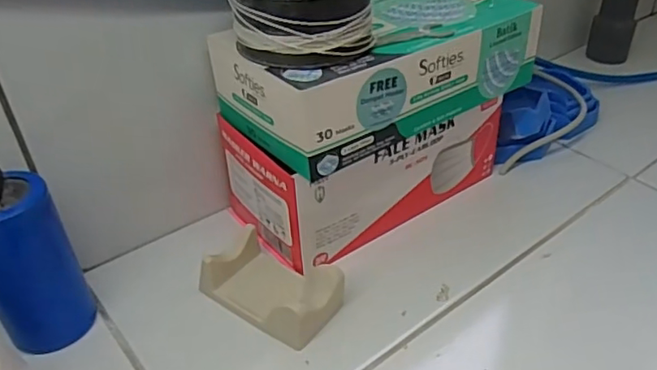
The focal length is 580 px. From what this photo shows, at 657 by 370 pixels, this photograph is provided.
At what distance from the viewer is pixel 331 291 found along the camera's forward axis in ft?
1.177

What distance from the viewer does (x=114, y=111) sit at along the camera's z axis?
15.97 inches

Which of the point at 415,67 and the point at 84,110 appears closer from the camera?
the point at 415,67

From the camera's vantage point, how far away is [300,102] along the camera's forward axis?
0.318 meters

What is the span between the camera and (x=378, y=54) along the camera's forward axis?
35.0 centimetres

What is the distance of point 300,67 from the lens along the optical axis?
334 millimetres

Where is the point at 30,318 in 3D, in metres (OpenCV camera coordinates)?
(-0.168, 0.076, 0.345)

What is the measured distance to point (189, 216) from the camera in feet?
1.460

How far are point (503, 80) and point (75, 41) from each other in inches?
11.30

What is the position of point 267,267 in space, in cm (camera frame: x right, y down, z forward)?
(-4.2, 5.8, 40.4)

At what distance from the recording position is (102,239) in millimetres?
413

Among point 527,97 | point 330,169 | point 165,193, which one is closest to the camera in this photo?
point 330,169

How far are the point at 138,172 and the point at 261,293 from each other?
0.410 feet

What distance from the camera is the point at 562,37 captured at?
0.689 metres

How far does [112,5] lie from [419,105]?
208 millimetres

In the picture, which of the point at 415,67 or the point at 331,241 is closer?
the point at 415,67

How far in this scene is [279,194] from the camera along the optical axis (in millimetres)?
373

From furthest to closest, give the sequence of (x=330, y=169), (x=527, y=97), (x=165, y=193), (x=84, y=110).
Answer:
(x=527, y=97) → (x=165, y=193) → (x=84, y=110) → (x=330, y=169)

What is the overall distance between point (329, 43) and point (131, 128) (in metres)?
0.167

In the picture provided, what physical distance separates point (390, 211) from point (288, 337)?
0.416ft

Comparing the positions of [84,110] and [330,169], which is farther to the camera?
[84,110]

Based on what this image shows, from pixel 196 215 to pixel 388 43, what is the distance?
0.196 meters

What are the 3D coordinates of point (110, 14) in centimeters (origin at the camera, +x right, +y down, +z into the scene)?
(-13.9, -11.0, 38.9)
